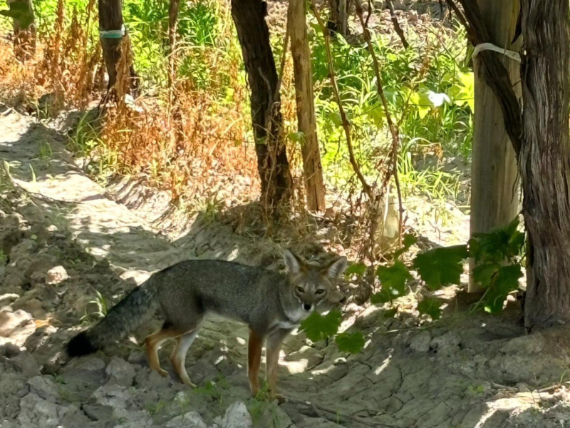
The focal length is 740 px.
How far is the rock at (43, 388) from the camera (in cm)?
407.8
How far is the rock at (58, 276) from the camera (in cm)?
596.5
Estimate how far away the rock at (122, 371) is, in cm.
445.3
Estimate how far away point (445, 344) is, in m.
5.121
